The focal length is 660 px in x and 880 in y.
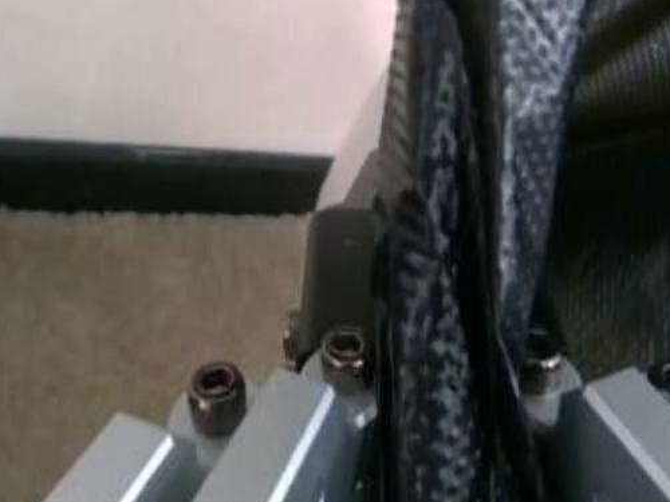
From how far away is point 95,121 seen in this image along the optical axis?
43.0cm

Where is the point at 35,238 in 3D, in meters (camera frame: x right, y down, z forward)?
(-0.207, -0.007, 0.454)

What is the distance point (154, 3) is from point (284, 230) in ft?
0.683

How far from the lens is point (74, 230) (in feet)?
1.535

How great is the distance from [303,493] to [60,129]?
1.291ft

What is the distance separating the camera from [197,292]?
0.494m

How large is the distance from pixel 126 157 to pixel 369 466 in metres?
0.396

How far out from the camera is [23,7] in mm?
356

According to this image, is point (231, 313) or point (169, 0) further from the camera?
point (231, 313)

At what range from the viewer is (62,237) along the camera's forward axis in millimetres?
462

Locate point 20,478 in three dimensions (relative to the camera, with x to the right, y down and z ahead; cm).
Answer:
(-18.5, 10.0, 39.4)

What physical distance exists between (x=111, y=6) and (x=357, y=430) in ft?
1.077

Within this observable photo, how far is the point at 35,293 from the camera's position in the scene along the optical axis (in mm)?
440

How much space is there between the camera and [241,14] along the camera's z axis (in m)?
0.402

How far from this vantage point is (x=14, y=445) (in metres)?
0.400

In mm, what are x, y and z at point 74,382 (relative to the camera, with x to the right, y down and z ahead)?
(-168, 63, 429)

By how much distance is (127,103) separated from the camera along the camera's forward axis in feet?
1.401

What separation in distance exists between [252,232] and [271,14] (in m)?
0.165
